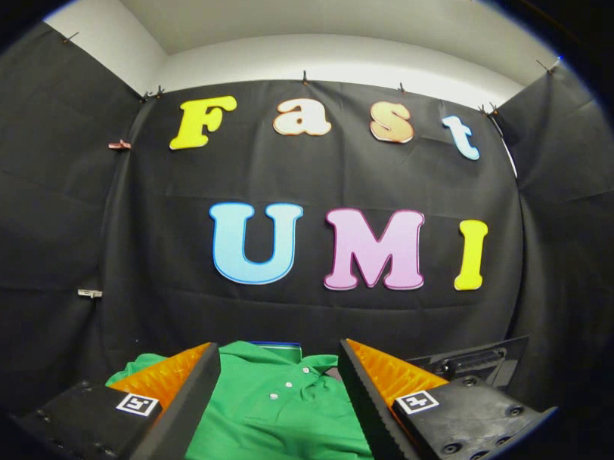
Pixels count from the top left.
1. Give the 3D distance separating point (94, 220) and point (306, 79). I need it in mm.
1340
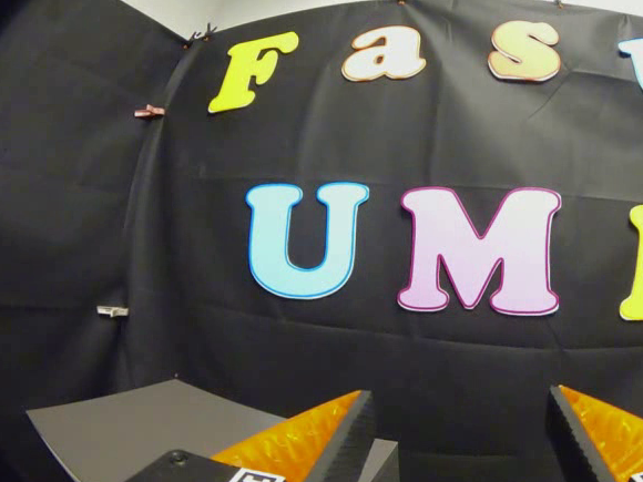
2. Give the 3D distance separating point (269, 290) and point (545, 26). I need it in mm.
1079
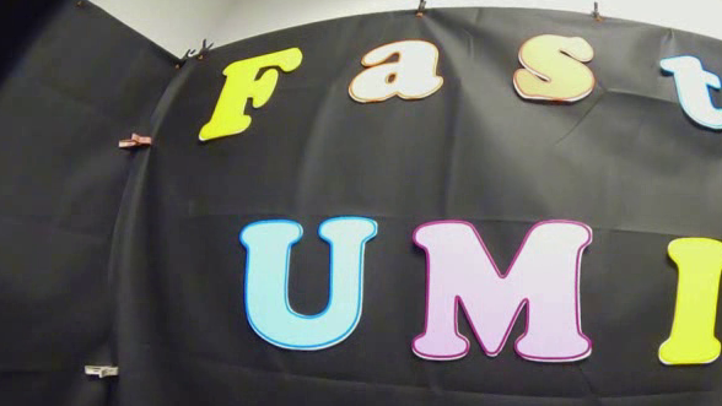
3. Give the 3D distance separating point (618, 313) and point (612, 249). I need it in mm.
143
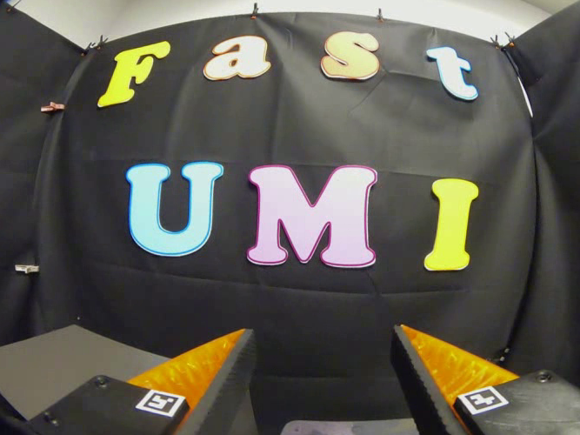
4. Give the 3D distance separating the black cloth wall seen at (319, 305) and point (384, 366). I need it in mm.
297
